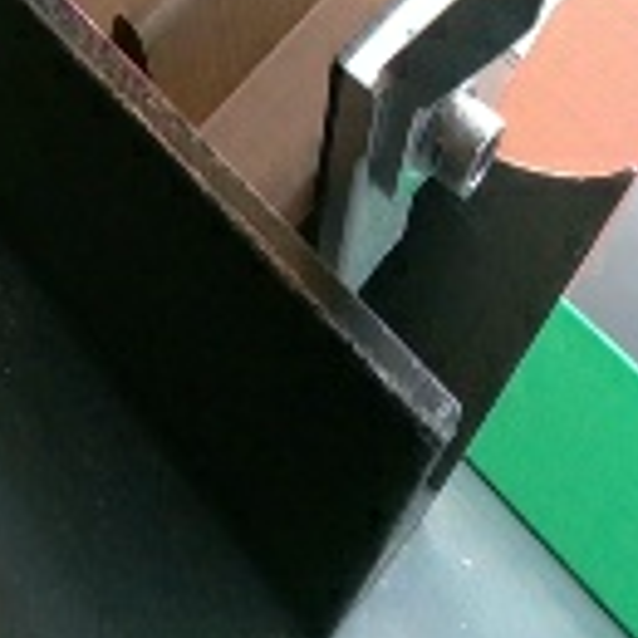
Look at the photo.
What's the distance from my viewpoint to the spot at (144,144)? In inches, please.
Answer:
3.7 inches.
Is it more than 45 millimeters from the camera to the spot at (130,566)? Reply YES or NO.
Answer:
YES.
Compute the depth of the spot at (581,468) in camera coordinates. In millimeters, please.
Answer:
252 millimeters.
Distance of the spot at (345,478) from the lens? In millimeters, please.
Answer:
96 millimeters.
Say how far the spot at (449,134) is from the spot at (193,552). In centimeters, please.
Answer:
5.6 centimeters.
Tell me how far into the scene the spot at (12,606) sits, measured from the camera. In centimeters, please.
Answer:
7.6 centimeters.
